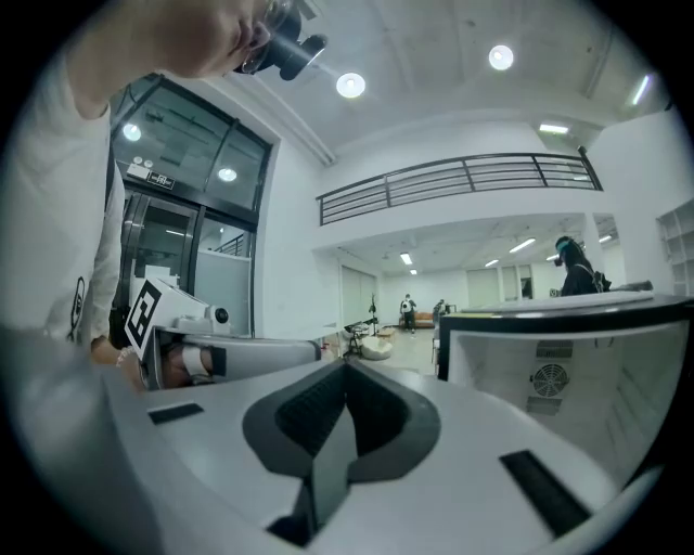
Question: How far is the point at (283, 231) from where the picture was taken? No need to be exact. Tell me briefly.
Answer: It's roughly 2.7 metres from the lens.

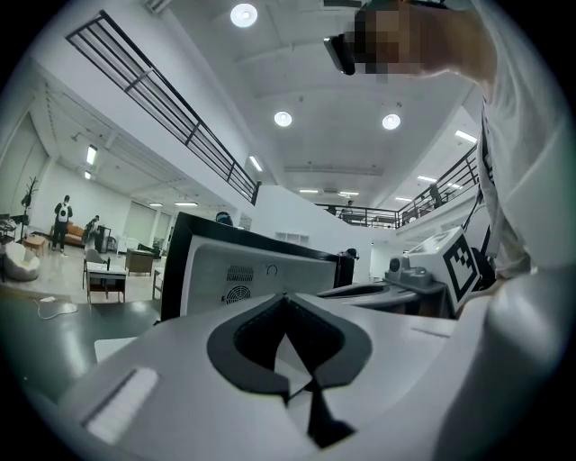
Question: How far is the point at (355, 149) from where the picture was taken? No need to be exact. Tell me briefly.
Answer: It's roughly 4.9 metres from the lens.

